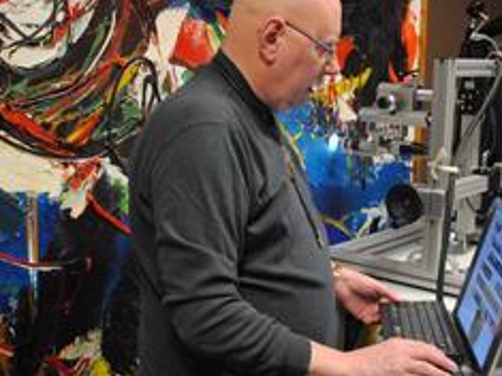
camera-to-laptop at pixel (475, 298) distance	1.65 m
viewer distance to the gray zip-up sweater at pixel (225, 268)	1.38 m
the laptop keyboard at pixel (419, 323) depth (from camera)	1.71 m
